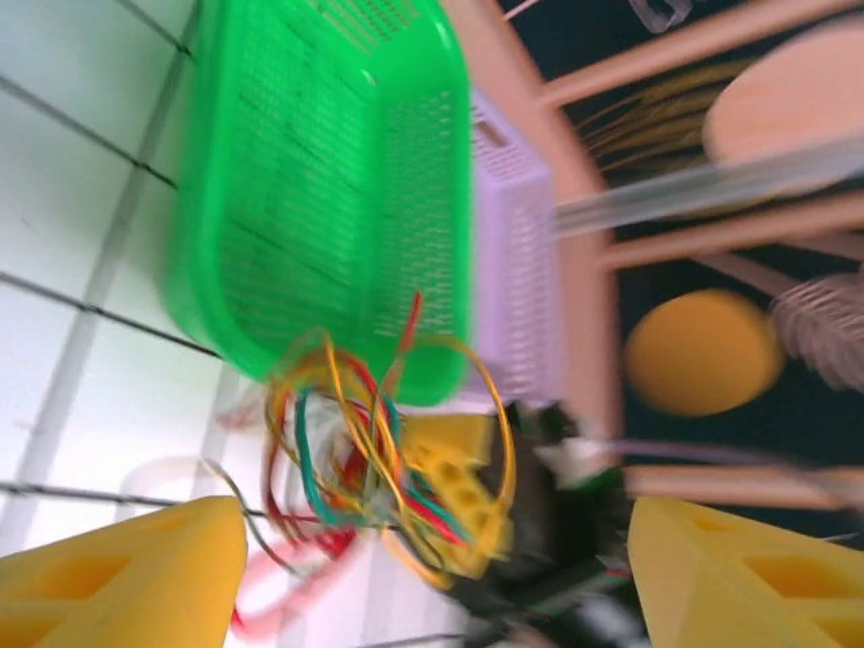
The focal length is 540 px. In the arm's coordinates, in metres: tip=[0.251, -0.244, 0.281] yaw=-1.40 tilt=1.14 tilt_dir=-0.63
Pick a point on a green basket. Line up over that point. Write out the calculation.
Green basket: at (326, 201)
Spot straight below the gripper: left of the image
Error right in the image ≈ 0.233 m
Error up in the image ≈ 0.227 m
Image right, in the arm's axes = (cos(yaw), sin(yaw)) = (cos(-1.40), sin(-1.40)) = (0.170, -0.985)
Image up, in the arm's axes = (-sin(yaw), cos(yaw)) = (0.985, 0.170)
Move = error right × image right + error up × image up = 0.233 × (0.170, -0.985) + 0.227 × (0.985, 0.170) = (0.263, -0.191) m
New position = tip + move = (0.251, -0.244) + (0.263, -0.191) = (0.514, -0.435) m
Distance to move = √(0.263² + (-0.191)²) = 0.325 m
Lined up already (within 0.02 m)? 0.325 ≥ 0.02, so no
